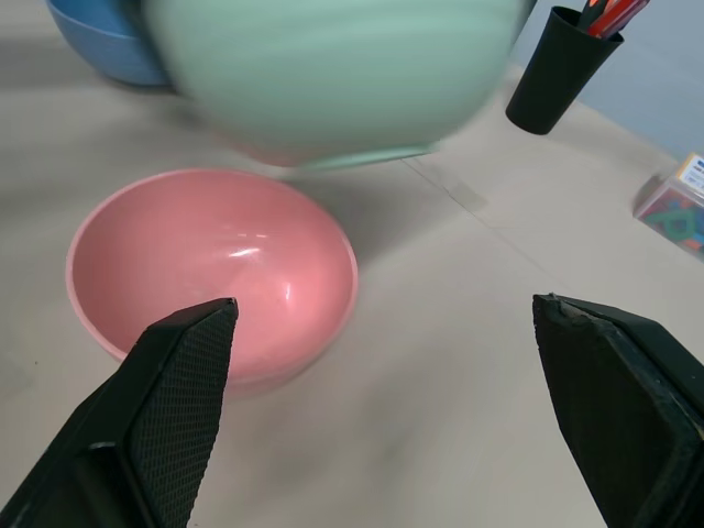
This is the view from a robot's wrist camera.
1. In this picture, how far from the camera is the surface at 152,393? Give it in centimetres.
6.2 cm
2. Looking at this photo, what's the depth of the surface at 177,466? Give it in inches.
2.7 in
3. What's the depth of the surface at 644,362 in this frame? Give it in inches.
2.6 in
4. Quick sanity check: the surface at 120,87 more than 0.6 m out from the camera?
No
